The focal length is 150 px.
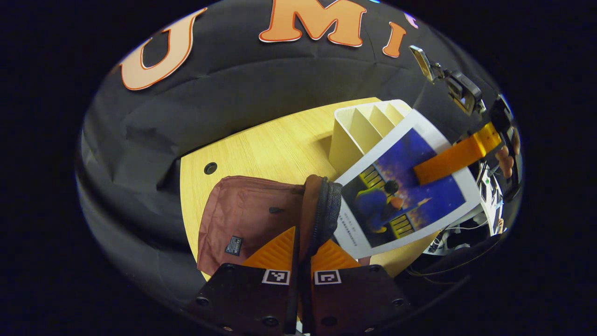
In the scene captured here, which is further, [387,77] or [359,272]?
[387,77]

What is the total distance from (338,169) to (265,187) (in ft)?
0.77

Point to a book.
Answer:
(403, 186)

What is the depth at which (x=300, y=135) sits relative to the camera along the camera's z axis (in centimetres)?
55.8

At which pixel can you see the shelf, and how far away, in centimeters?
(361, 133), 39.7 centimeters

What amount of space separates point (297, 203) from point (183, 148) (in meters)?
0.52

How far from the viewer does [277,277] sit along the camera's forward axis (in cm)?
6.1

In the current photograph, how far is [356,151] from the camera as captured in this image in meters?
0.32

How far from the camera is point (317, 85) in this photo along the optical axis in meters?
0.49

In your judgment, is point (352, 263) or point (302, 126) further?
point (302, 126)

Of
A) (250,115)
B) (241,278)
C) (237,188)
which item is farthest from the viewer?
(250,115)

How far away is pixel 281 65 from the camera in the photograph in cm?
34.3

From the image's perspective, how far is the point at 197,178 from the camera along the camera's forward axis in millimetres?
452

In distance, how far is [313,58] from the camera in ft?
1.15

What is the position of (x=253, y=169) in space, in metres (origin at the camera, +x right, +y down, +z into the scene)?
(-0.146, -0.001, 0.472)

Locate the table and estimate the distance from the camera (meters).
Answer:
[261, 149], 0.521 meters

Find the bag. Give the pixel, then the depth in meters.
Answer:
[247,214], 0.292 meters

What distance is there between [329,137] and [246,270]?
54.7cm

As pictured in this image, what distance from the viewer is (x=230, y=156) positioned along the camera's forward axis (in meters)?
0.51

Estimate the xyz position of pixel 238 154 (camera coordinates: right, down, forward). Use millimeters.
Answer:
(-221, -63, 511)
